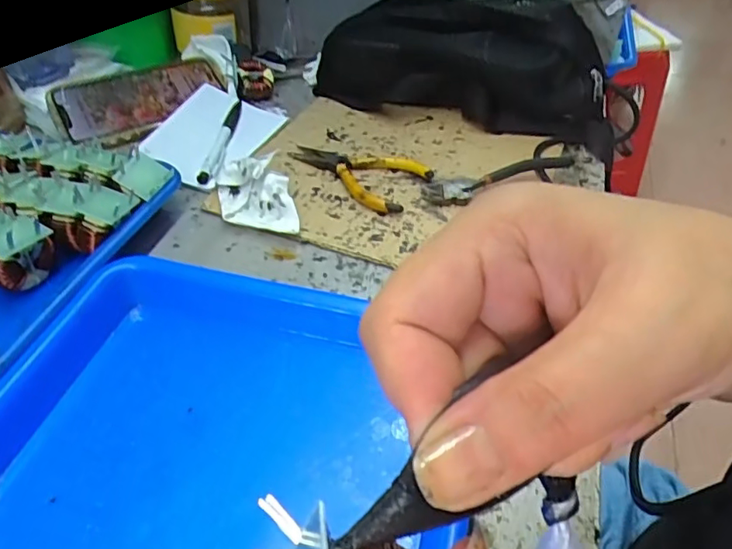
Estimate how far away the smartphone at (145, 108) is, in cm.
54.8
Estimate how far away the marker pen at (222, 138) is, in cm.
50.7
